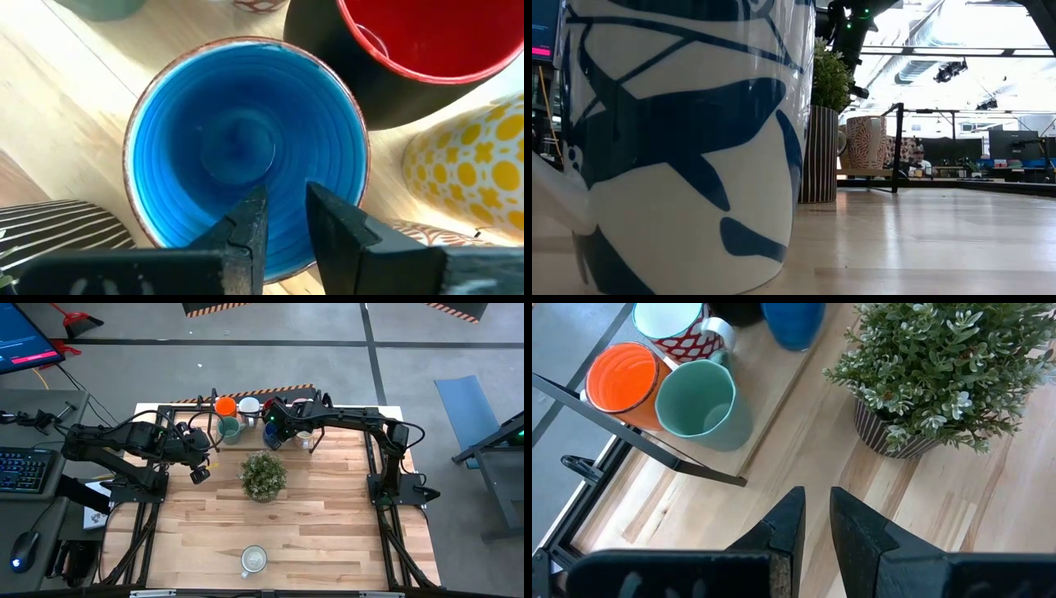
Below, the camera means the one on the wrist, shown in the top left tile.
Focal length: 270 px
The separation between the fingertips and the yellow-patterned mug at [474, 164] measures 3.6 inches.
